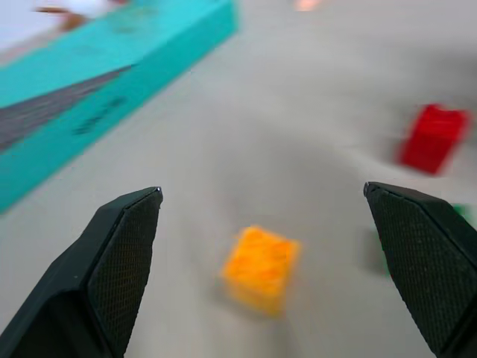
From the camera's perspective, is 'to the right of the red cube seen at (440, 130)' a wrong description of where the yellow cube seen at (258, 266) is?
Yes.
If someone viewed this photo upside down, would the yellow cube seen at (258, 266) look lower than the red cube seen at (440, 130) to them?
No.
Does nudging the red cube seen at (440, 130) on its right side, as the camera sees it, move it closer or farther, relative to the yellow cube seen at (258, 266)?
Closer.
Reading the photo as a north-up map, which of the red cube seen at (440, 130) or the yellow cube seen at (258, 266) would you reach first when walking in from its southern edge?
The yellow cube.
